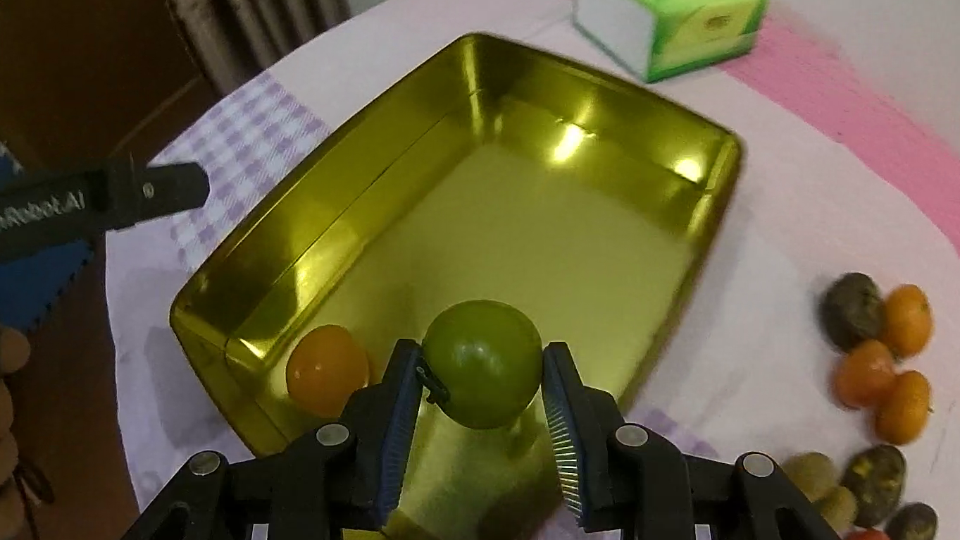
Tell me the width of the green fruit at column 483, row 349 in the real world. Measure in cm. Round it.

Somewhere near 3 cm.

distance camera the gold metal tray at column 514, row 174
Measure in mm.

That's 239 mm.

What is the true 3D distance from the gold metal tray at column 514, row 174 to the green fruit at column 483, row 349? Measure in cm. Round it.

They're about 15 cm apart.

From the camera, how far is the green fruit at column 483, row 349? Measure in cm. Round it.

About 11 cm from the camera.

